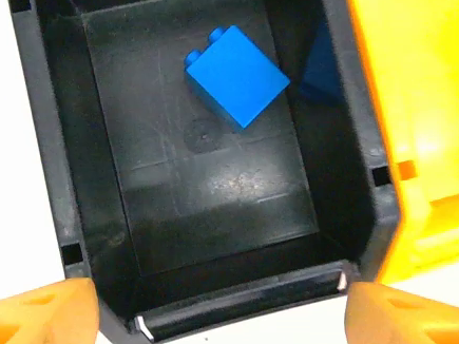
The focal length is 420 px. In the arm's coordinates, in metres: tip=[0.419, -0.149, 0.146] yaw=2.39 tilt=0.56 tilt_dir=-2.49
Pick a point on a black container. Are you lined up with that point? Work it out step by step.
Black container: at (201, 225)
Where the gripper would land: (196, 237)
Error right in the picture ≈ 0.002 m
Error up in the picture ≈ 0.006 m
Picture right, in the arm's axes = (cos(yaw), sin(yaw)) = (cos(2.39), sin(2.39)) = (-0.731, 0.683)
Picture up, in the arm's axes = (-sin(yaw), cos(yaw)) = (-0.683, -0.731)
Move = error right · picture right + error up · picture up = 0.002 · (-0.731, 0.683) + 0.006 · (-0.683, -0.731) = (-0.006, -0.003) m
Goal = tip + move = (0.419, -0.149) + (-0.006, -0.003) = (0.413, -0.152) m
Distance to move = √((-0.006)² + (-0.003)²) = 0.007 m
Lined up (within 0.02 m)? 0.007 < 0.02, so yes
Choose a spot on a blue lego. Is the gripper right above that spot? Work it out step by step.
Blue lego: at (236, 80)
Where the gripper would land: (196, 237)
Error right in the picture ≈ 0.016 m
Error up in the picture ≈ 0.075 m
Picture right, in the arm's axes = (cos(yaw), sin(yaw)) = (cos(2.39), sin(2.39)) = (-0.731, 0.683)
Picture up, in the arm's axes = (-sin(yaw), cos(yaw)) = (-0.683, -0.731)
Move = error right · picture right + error up · picture up = 0.016 · (-0.731, 0.683) + 0.075 · (-0.683, -0.731) = (-0.063, -0.044) m
Goal = tip + move = (0.419, -0.149) + (-0.063, -0.044) = (0.356, -0.193) m
Distance to move = √((-0.063)² + (-0.044)²) = 0.077 m
Lined up (within 0.02 m)? 0.077 ≥ 0.02, so no
